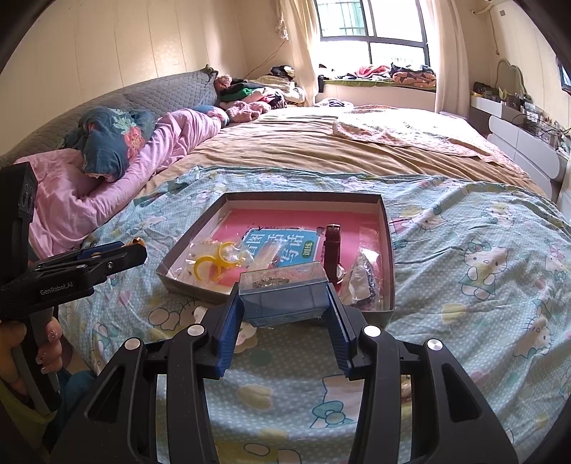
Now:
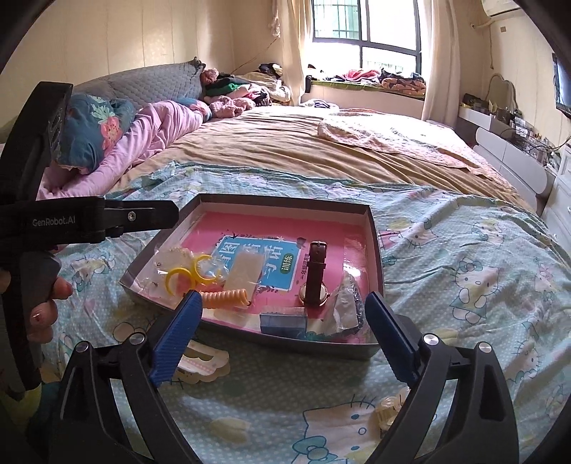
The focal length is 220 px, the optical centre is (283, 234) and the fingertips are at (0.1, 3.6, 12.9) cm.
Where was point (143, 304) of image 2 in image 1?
[177, 291]
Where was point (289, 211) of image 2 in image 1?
[309, 204]
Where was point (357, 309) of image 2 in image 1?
[369, 282]
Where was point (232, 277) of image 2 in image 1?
[257, 262]
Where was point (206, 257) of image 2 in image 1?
[230, 244]
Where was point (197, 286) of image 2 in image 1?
[223, 270]
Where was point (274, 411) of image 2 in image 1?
[296, 377]
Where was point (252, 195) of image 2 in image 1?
[273, 192]
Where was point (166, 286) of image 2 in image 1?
[195, 273]
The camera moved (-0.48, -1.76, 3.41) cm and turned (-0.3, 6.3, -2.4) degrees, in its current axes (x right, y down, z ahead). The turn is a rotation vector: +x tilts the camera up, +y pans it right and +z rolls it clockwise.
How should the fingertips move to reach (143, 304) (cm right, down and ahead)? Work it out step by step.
In image 1: (177, 291)
Lens distortion: too large to triangulate
Depth ≈ 22.3 cm
Right of the camera ≈ -17.4 cm
Down from the camera ≈ 8.7 cm
Offset = (right, down, depth) - fingertips = (-17.4, 8.7, 22.3) - (0.1, 3.6, 12.9) = (-17.5, 5.1, 9.4) cm
Would the fingertips close on that exact spot? no
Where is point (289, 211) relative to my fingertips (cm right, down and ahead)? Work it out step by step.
In image 1: (309, 204)
Lens distortion: small
Without the rotation = (309, 204) rotated by (0.3, -6.3, 2.4) degrees = (286, 204)
Disparity in y = 204 - 211 = -7 px, too small to triangulate
Depth ≈ 36.3 cm
Right of the camera ≈ 1.1 cm
Down from the camera ≈ -3.9 cm
Offset = (right, down, depth) - fingertips = (1.1, -3.9, 36.3) - (0.1, 3.6, 12.9) = (1.0, -7.5, 23.4) cm
Would the fingertips close on that exact spot? no
